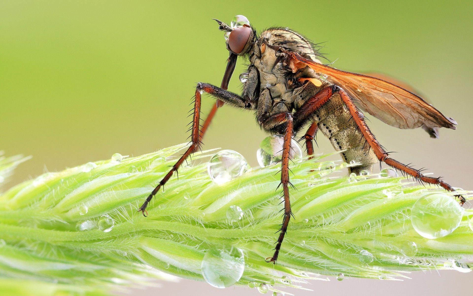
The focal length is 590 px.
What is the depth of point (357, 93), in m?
0.03
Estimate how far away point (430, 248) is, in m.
0.02
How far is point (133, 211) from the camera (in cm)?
2.1
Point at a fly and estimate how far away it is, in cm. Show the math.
Position in the image: (311, 103)
Endpoints: (197, 84), (455, 127)
Size in the image = √((455 - 197)² + (127 - 84)²) = 262 px
Real size ≈ 1.3 cm
Depth = focal length × real size / size in the image = 590 × 1.3 / 262 = 2.9 cm
